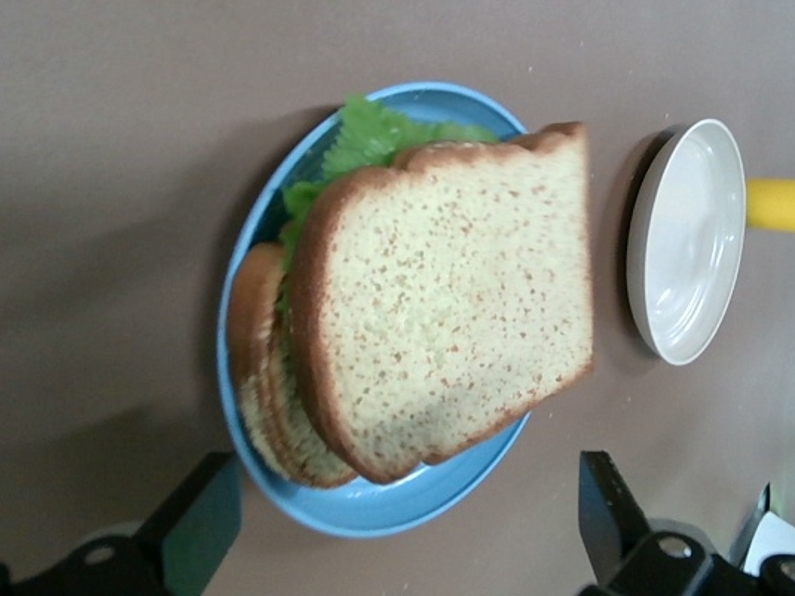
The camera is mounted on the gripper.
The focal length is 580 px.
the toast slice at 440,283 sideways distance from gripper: Right: 0.8 cm.
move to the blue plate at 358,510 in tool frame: Left: 3.0 cm / down: 6.5 cm / forward: 8.7 cm.
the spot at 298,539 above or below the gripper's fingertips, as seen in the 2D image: Below.
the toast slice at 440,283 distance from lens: 20.7 cm.
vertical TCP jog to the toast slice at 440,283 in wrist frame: Up: 4.5 cm.
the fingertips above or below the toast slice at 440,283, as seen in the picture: Below.
